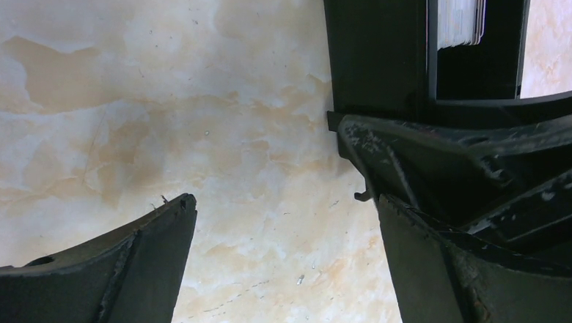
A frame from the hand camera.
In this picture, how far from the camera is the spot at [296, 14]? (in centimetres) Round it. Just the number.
20
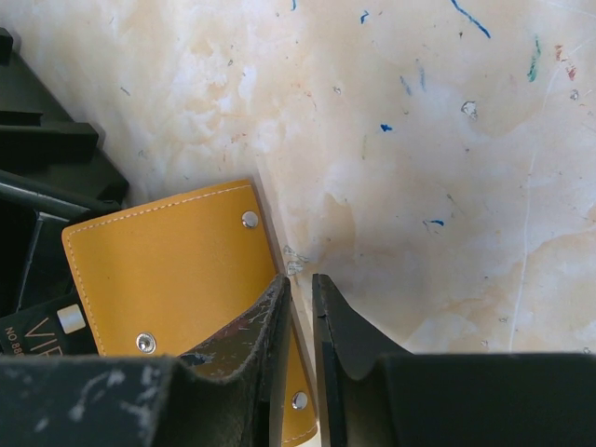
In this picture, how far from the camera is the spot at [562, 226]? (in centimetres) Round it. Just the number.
11
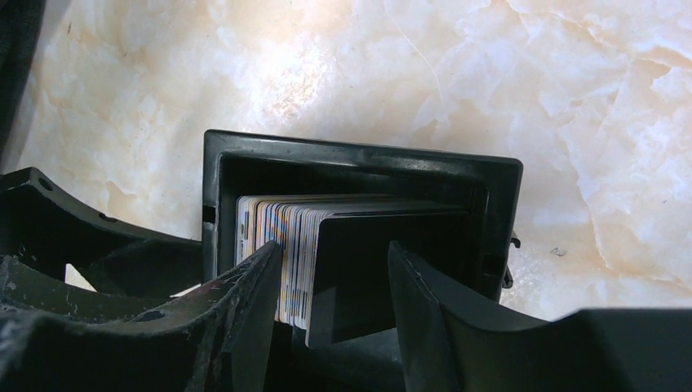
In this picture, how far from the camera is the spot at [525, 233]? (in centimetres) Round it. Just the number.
18
